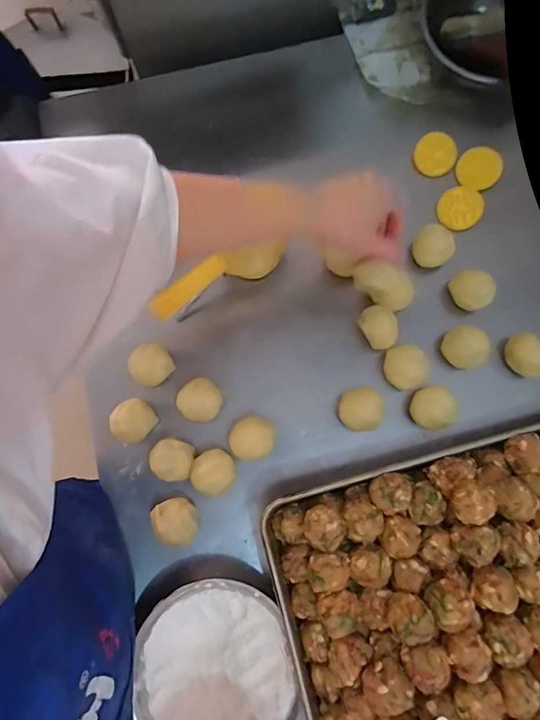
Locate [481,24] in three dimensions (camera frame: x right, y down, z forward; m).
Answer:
(0.320, -0.508, 0.617)

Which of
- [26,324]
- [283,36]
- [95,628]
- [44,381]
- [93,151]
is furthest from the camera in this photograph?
[283,36]

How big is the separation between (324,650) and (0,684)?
0.344 m

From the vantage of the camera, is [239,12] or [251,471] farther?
[239,12]

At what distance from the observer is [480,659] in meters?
0.397

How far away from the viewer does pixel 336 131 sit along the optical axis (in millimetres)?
718

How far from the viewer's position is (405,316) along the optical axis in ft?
2.008

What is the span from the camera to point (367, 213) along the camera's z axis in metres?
0.414

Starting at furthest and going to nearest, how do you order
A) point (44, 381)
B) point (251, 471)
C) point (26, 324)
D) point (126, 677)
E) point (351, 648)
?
point (251, 471)
point (351, 648)
point (126, 677)
point (44, 381)
point (26, 324)

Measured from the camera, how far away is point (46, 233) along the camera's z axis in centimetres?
24.3

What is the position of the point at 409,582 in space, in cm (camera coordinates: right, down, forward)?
(14.9, 23.8, 43.7)

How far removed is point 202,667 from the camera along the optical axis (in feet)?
1.546

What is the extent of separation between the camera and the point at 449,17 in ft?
2.057

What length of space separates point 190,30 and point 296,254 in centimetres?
39.7

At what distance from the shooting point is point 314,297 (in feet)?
1.933

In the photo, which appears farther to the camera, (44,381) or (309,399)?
(309,399)

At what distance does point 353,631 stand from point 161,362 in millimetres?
372

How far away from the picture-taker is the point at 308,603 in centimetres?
44.6

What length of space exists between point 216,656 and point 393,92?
79.0 cm

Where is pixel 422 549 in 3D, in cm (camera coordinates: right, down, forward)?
(16.6, 20.7, 44.4)

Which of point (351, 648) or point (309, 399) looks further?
point (309, 399)

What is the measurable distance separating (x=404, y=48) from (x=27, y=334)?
713 millimetres

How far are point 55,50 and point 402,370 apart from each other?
1.057 metres
